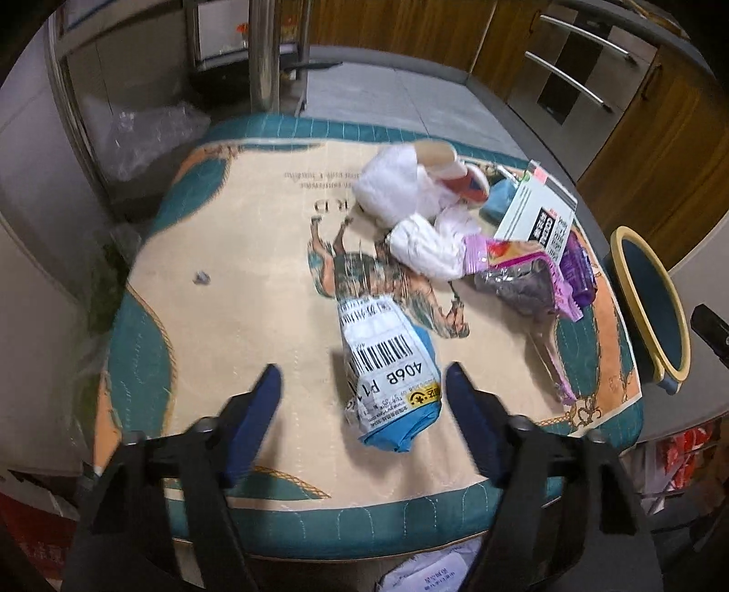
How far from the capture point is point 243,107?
1.715 feet

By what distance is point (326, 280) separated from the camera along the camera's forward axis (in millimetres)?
192

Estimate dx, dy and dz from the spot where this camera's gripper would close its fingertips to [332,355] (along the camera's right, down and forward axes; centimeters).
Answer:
(-1.7, -0.1, 3.7)

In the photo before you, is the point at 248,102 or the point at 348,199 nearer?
the point at 348,199

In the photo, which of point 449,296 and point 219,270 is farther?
point 449,296

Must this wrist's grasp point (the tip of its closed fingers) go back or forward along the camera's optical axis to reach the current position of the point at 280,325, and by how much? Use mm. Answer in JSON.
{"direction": "forward", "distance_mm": 41}

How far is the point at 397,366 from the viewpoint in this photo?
0.124 meters

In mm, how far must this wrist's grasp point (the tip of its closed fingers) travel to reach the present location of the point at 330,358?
40

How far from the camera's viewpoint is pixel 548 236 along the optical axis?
0.212 m

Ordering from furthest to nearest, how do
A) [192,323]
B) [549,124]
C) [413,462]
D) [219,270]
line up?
[549,124] > [219,270] > [192,323] > [413,462]

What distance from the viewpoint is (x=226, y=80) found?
0.485 m

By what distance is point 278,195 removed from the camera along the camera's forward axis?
0.740 feet

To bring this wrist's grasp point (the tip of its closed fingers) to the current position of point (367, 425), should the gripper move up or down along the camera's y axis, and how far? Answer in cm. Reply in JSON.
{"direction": "down", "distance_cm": 2.0}

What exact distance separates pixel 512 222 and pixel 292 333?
0.660 ft

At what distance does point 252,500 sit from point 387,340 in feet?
0.382

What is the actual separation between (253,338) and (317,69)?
64.4cm

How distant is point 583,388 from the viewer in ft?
0.580

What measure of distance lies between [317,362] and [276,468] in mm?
68

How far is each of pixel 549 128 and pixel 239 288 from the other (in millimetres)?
1099

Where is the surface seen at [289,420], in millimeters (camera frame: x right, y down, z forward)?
(-40, 68, 144)

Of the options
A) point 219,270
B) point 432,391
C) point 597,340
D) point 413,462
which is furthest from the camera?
point 597,340

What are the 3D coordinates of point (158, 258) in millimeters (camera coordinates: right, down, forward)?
(-159, -32, 177)

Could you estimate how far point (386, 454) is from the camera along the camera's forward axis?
141mm

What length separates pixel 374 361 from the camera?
0.415 feet

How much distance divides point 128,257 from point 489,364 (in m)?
0.413

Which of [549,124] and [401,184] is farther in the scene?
[549,124]

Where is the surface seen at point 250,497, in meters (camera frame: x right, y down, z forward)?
(-0.060, 0.108, 0.116)
